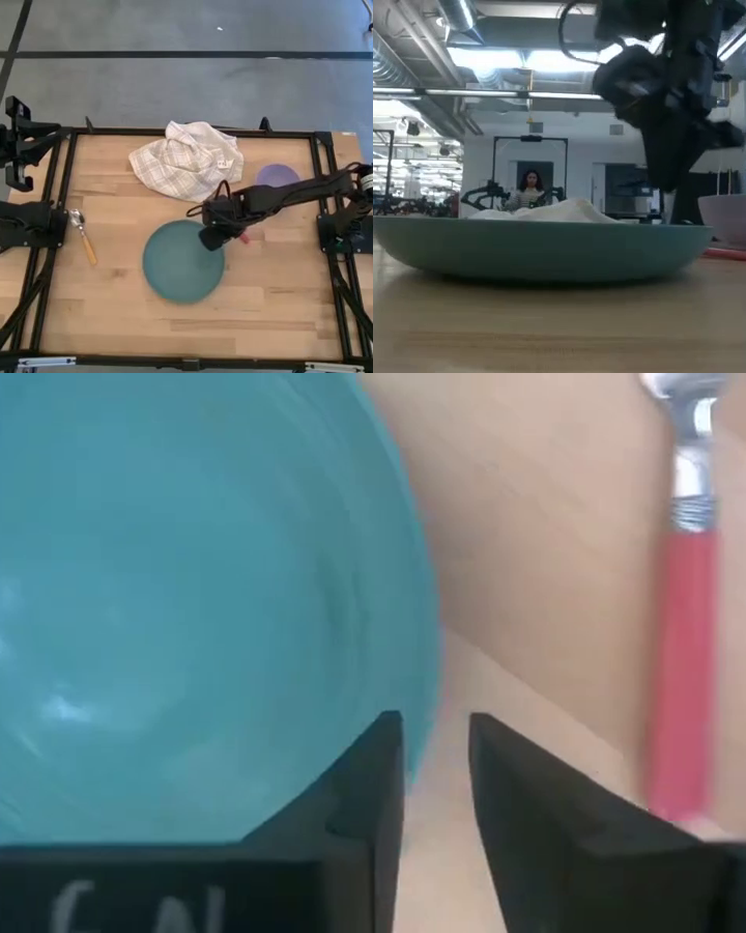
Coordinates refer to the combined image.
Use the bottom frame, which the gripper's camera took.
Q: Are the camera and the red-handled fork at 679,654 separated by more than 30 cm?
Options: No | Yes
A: No
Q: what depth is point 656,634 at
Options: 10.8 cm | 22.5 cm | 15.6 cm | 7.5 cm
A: 15.6 cm
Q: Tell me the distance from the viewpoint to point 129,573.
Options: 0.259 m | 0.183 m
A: 0.183 m
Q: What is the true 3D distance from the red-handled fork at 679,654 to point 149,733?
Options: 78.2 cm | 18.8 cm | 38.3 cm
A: 18.8 cm
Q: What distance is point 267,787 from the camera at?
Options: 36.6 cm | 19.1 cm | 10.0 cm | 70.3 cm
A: 19.1 cm
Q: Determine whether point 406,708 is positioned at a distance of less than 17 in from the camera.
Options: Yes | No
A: Yes
